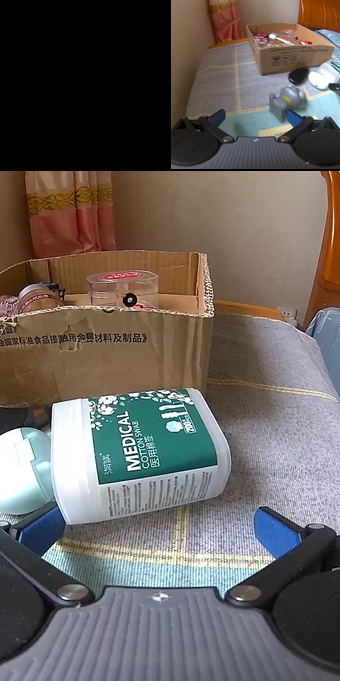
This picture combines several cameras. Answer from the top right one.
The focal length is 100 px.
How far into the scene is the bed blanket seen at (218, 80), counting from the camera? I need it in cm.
23.8 cm.
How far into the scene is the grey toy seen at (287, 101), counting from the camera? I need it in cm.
15.4 cm.
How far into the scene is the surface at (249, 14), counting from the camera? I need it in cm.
86.1 cm.
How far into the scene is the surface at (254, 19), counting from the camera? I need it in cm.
91.8 cm.
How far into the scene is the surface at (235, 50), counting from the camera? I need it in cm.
33.9 cm.
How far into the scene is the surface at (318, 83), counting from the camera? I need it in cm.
19.8 cm.
